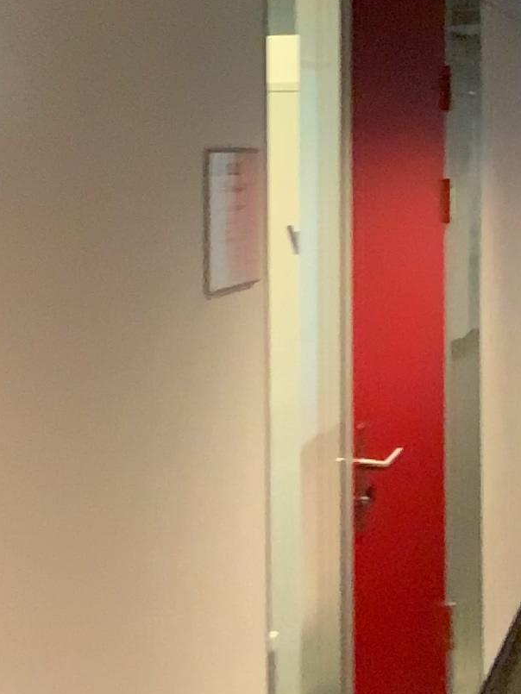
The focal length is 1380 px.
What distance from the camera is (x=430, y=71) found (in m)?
3.41

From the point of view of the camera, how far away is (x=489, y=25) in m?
4.44

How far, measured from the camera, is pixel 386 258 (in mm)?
3173

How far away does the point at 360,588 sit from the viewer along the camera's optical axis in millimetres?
3172

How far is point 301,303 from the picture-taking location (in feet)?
8.83

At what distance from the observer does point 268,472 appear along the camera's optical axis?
2.52m

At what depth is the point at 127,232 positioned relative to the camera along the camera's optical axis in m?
1.79

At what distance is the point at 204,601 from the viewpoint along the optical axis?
7.01 feet

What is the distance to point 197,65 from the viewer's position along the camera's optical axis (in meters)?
2.01

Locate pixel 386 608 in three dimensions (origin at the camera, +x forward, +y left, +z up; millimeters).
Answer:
(3323, -294, -605)

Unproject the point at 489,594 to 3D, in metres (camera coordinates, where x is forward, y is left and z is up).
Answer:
(4.65, -0.75, -0.81)
